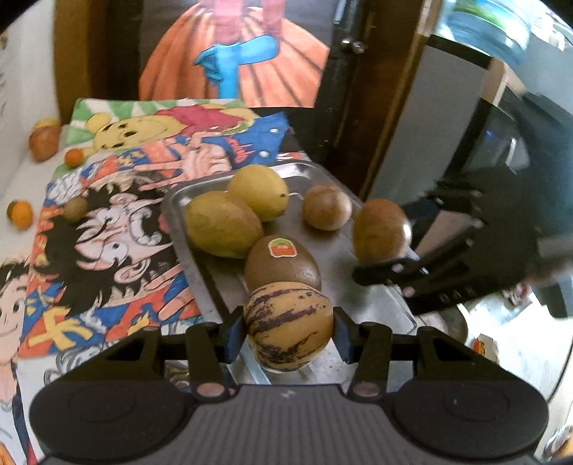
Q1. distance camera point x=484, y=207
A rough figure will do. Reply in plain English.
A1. Seen from the camera, point x=484, y=207 lies at a depth of 143 millimetres.

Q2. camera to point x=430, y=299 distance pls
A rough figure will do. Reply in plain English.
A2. From the viewpoint of this photo, point x=430, y=299 is 136 millimetres away.

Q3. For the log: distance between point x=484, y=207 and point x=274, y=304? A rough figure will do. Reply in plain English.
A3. Straight-line distance, point x=484, y=207 to point x=274, y=304: 150 millimetres.

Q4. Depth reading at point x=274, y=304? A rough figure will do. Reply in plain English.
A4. From the look of it, point x=274, y=304 is 124 millimetres from the camera.

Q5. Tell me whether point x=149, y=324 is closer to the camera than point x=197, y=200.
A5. Yep

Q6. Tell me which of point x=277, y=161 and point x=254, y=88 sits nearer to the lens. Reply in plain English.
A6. Out of point x=277, y=161 and point x=254, y=88, closest to the camera is point x=277, y=161.

